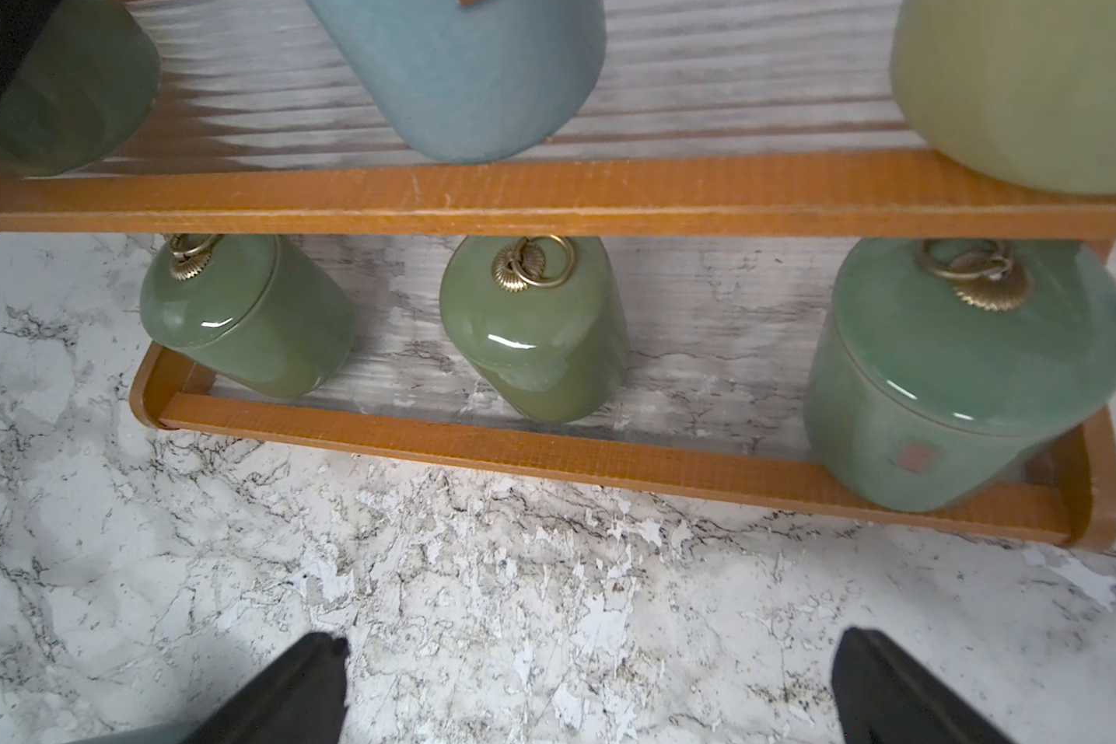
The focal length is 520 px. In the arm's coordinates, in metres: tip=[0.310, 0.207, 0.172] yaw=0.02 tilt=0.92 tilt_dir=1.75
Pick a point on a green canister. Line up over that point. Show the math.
Green canister: pixel (68, 90)
Spot straight below the gripper: (650, 646)
Gap right in the picture ≈ -0.182 m
Gap up in the picture ≈ 0.165 m
Picture right, in the arm's axes = (cos(yaw), sin(yaw)) = (cos(0.02), sin(0.02)) = (1.000, 0.020)
Picture up, in the arm's axes = (-sin(yaw), cos(yaw)) = (-0.020, 1.000)
Move = gap right × picture right + gap up × picture up = -0.182 × (1.000, 0.020) + 0.165 × (-0.020, 1.000) = (-0.185, 0.161) m
Goal = tip + move = (0.310, 0.207) + (-0.185, 0.161) = (0.125, 0.368) m
Length of the move = √((-0.185)² + 0.161²) = 0.245 m
Lined up to begin with (within 0.02 m)? 0.245 ≥ 0.02, so no
